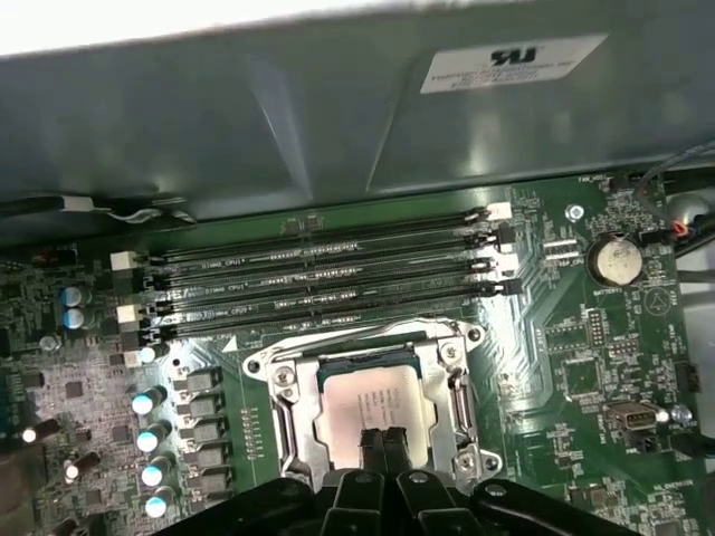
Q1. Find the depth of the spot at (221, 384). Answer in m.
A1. 0.187

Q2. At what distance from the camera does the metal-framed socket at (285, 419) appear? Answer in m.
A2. 0.183

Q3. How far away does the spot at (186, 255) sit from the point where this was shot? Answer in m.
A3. 0.185

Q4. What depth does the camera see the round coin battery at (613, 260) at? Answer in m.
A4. 0.190

